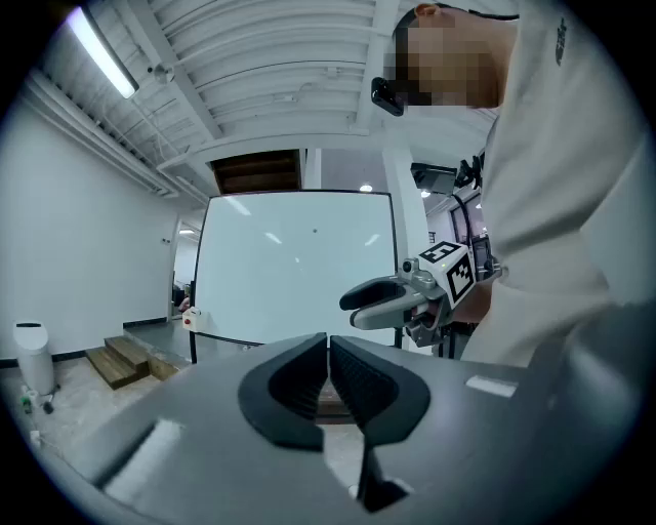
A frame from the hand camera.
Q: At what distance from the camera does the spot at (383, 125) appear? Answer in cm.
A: roughly 134.9 centimeters
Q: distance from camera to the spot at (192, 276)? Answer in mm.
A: roughly 3878 millimeters
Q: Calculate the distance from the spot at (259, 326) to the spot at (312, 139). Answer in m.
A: roughly 1.766 meters
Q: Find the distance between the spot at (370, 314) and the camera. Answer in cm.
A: roughly 19.2 centimeters
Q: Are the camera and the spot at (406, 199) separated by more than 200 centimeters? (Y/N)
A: N
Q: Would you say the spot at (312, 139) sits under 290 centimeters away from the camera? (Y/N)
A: Y
